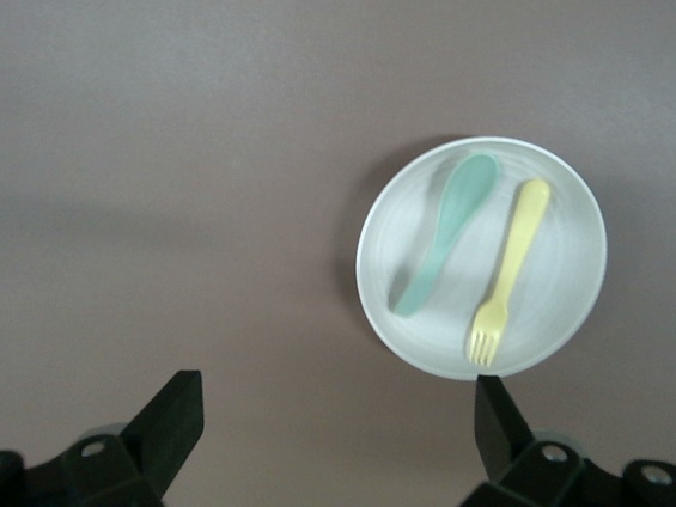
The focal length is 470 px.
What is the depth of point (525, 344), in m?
0.40
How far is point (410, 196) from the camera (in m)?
0.37
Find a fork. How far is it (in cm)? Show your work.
Pixel: (509, 270)
Endpoints: (475, 364), (540, 178)
Apparent span = √((540 - 475)² + (364 - 178)²) = 197 px
True span ≈ 16.6 cm
Distance = focal length × true span / apparent span = 470 × 16.6 / 197 = 39.6 cm
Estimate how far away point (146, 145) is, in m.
0.35
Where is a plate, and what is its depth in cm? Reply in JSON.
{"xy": [568, 291], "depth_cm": 39.0}
